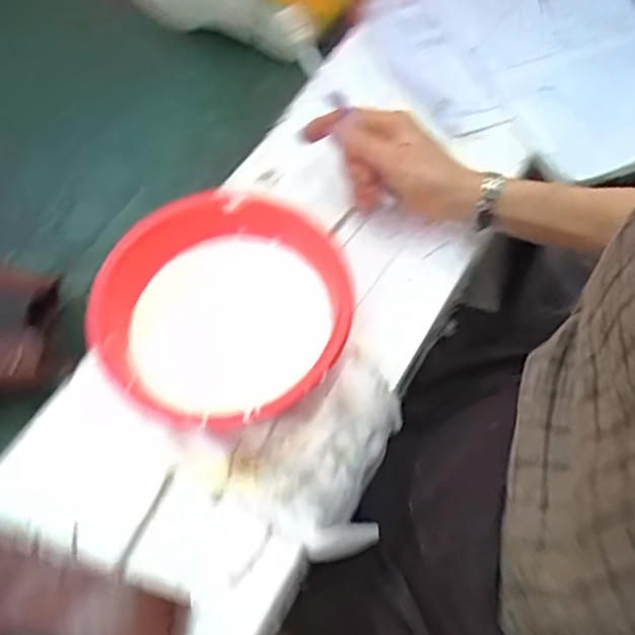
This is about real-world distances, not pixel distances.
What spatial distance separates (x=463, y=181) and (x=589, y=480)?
1.058ft

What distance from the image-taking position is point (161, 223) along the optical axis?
50.8cm

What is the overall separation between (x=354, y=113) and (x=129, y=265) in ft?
0.754

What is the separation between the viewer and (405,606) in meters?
0.473

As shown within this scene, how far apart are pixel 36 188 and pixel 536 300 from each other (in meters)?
0.734

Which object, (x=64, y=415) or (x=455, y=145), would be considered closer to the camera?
(x=64, y=415)

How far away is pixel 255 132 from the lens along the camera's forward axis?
2.386ft

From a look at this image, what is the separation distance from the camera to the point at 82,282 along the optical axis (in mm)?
619

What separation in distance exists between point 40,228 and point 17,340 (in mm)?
161

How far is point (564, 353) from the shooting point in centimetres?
36.0

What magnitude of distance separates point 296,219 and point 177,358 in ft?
0.508

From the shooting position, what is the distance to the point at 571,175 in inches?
23.67

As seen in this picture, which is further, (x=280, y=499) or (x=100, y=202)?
(x=100, y=202)

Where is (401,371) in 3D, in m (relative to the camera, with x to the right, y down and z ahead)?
(0.068, 0.044, 0.516)

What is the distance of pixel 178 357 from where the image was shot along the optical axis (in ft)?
1.656

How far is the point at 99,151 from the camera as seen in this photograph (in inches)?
27.07

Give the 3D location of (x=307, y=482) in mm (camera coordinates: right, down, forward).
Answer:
(-7, 124, 476)

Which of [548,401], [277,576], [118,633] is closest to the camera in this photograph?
[548,401]

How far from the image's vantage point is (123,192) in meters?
0.675

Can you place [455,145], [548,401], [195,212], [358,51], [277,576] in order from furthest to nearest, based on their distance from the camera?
1. [358,51]
2. [455,145]
3. [195,212]
4. [277,576]
5. [548,401]

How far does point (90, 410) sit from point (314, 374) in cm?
21.3

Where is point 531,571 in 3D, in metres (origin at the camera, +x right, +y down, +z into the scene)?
(0.099, 0.118, 0.294)

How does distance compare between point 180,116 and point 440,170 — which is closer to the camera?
point 440,170
